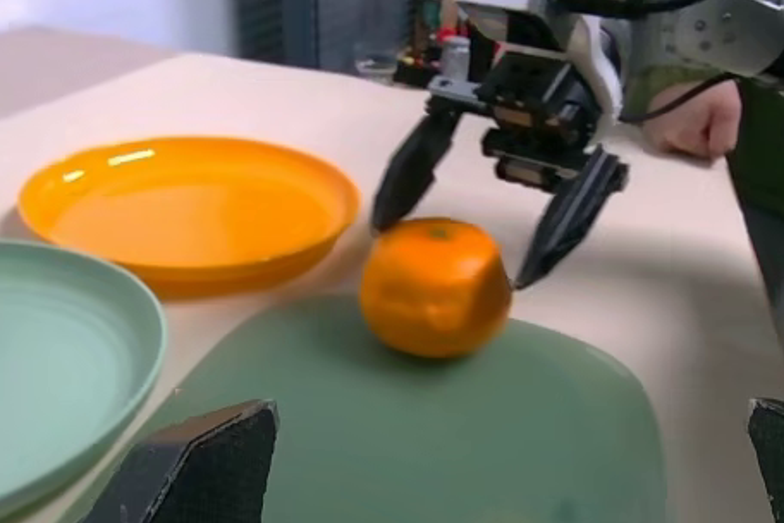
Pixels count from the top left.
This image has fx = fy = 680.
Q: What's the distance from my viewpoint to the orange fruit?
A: about 28.8 centimeters
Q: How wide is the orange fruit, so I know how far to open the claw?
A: about 6.8 centimeters
